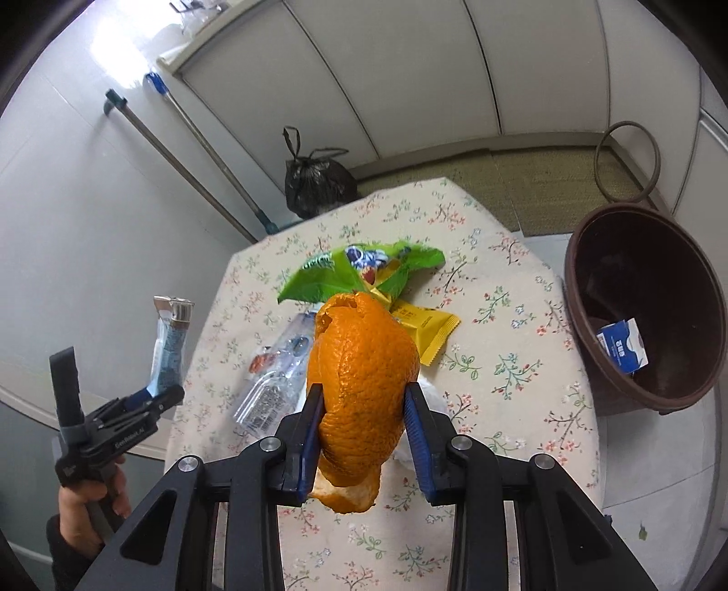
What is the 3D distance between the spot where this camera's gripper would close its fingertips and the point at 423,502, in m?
0.18

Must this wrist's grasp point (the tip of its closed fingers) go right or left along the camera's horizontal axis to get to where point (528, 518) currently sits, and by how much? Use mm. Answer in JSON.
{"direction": "right", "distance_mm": 41}

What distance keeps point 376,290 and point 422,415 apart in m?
0.18

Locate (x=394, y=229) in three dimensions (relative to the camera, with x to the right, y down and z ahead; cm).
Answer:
(4.2, -13.2, 39.7)

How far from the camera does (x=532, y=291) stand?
0.892ft

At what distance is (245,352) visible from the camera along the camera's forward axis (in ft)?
1.36

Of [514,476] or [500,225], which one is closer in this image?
[514,476]

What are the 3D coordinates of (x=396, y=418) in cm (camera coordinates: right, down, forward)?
(1.2, 4.0, 10.8)

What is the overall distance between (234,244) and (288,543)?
762 mm

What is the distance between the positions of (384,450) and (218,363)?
424 mm

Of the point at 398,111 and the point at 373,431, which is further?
the point at 398,111

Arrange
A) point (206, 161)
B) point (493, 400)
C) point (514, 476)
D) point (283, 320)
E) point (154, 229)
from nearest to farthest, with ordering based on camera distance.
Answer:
point (514, 476), point (493, 400), point (283, 320), point (154, 229), point (206, 161)

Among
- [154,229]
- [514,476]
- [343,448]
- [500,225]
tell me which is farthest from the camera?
[154,229]

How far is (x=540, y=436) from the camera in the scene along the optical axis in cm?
20.9

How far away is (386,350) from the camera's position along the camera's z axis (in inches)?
4.27

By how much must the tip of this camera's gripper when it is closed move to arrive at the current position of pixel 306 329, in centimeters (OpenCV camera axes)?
(-7.4, -2.4, 21.2)

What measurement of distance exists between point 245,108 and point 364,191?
49.8cm

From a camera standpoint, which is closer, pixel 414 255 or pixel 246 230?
pixel 414 255

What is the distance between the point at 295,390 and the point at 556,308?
0.31m

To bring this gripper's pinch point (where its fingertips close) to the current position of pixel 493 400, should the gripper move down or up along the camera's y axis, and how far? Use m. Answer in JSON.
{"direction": "down", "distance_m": 0.043}

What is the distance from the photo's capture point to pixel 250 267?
49.3 centimetres

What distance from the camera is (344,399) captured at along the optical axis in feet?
0.32

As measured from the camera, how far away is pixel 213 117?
2.056 ft

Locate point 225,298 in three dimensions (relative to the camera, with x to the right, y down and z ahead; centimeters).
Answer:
(-26.8, -3.9, 48.9)

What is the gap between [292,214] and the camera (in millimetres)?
911

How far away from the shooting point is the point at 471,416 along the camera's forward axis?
248 millimetres

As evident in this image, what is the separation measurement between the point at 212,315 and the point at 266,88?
665 mm
